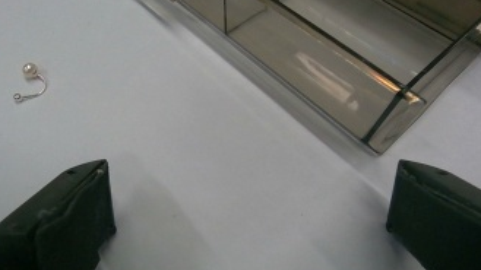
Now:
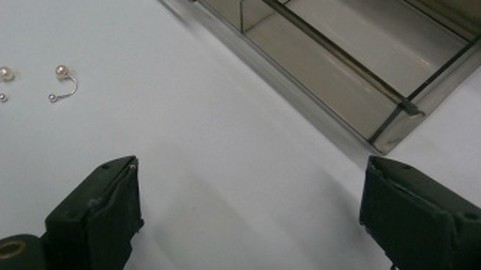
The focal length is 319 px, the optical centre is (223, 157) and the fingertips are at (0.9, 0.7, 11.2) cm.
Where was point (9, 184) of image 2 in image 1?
out of view
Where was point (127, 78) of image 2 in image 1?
[102, 78]
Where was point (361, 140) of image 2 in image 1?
[354, 140]
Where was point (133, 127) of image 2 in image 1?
[107, 129]
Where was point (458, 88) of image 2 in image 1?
[449, 87]
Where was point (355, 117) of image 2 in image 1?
[348, 114]
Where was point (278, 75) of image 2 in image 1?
[265, 75]
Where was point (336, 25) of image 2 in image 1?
[324, 27]
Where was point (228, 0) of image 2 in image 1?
[211, 2]
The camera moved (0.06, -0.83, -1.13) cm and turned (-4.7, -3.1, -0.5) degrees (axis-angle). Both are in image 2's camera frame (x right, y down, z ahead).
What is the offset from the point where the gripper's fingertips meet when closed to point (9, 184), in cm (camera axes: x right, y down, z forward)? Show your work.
Match in image 1: out of view, so can't triangulate
Depth by eye: about 12.2 cm
Right of the camera = (x - centre x) * depth / focal length = (9 - 223) * 12.2 / 319 = -8.2 cm
Down from the camera = (y - centre y) * depth / focal length = (184 - 157) * 12.2 / 319 = 1.0 cm
Offset = (right, down, depth) - fingertips = (-8.2, 1.0, 12.2) - (0.9, 0.7, 11.2) = (-9.1, 0.3, 1.0) cm
Would the fingertips close on that exact spot? no
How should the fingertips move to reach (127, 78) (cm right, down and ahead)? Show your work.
Match in image 1: (102, 78)
Lens distortion: small
With the camera's turn undone = (102, 78) rotated by (4.7, 3.1, 0.5) degrees = (120, 50)
Disparity in y = 50 - 78 = -28 px
Pixels from centre = 50 - 157 = -107 px
Depth = (focal length * move down - pixels from centre * move ahead) / disparity = (319 * (-0.83) - (-107) * (-1.13)) / (-28) = (-264.77 - 120.91) / (-28) = -385.68 / (-28) = 13.8 cm
Right of the camera = (x - centre x) * depth / focal length = (127 - 223) * 13.8 / 319 = -4.2 cm
Down from the camera = (y - centre y) * depth / focal length = (78 - 157) * 13.8 / 319 = -3.4 cm
Offset = (right, down, depth) - fingertips = (-4.2, -3.4, 13.8) - (0.9, 0.7, 11.2) = (-5.1, -4.1, 2.6) cm
Would the fingertips close on that exact spot? no
